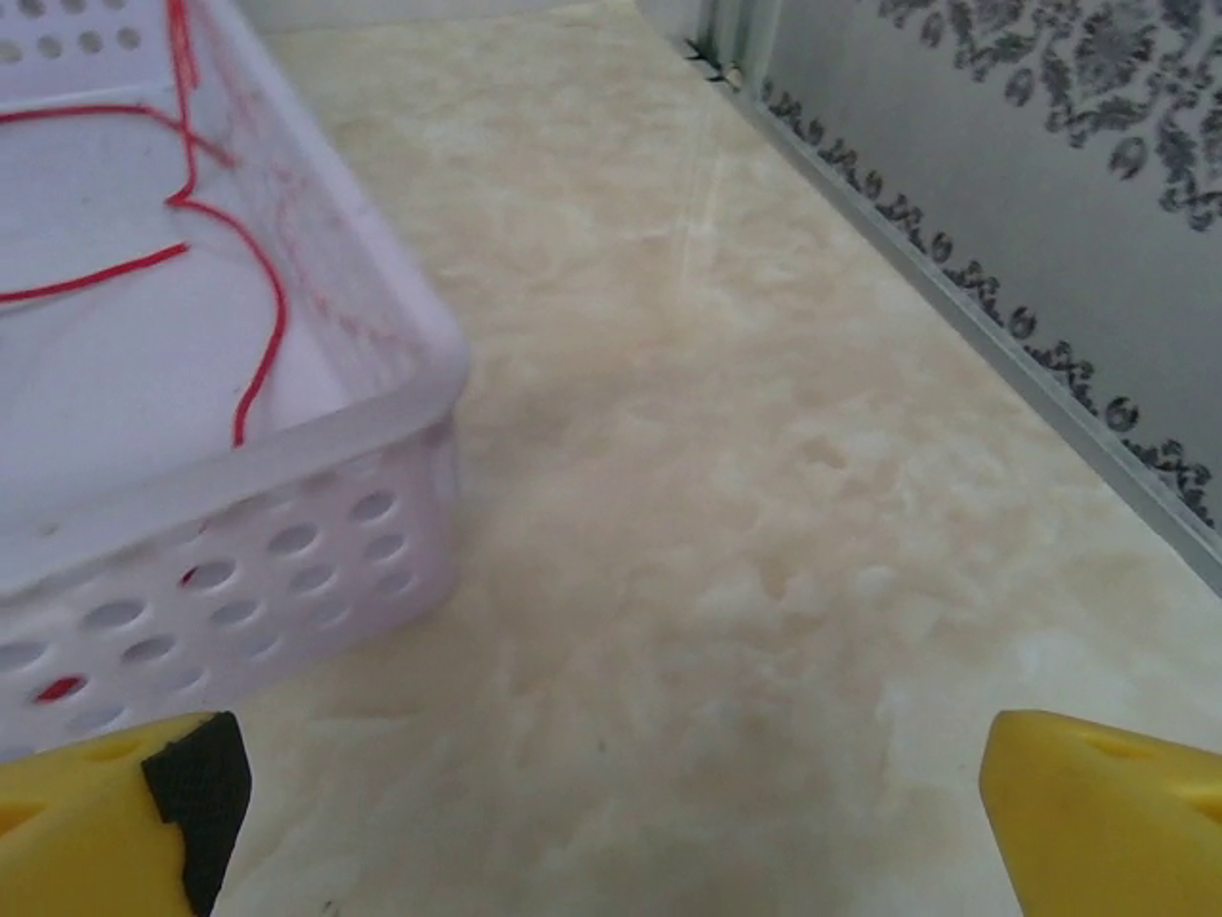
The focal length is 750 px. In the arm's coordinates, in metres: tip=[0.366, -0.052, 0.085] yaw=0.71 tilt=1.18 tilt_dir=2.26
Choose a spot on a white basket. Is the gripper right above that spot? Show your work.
White basket: pixel (180, 568)
Going straight down, the gripper lands at: (596, 890)
Error right in the image ≈ -0.067 m
Error up in the image ≈ 0.030 m
Image right, in the arm's axes = (cos(yaw), sin(yaw)) = (cos(0.71), sin(0.71)) = (0.758, 0.652)
Image up, in the arm's axes = (-sin(yaw), cos(yaw)) = (-0.652, 0.758)
Move = error right × image right + error up × image up = -0.067 × (0.758, 0.652) + 0.030 × (-0.652, 0.758) = (-0.070, -0.021) m
Target = tip + move = (0.366, -0.052) + (-0.070, -0.021) = (0.296, -0.073) m
Length of the move = √((-0.070)² + (-0.021)²) = 0.073 m
Lined up (within 0.02 m)? 0.073 ≥ 0.02, so no
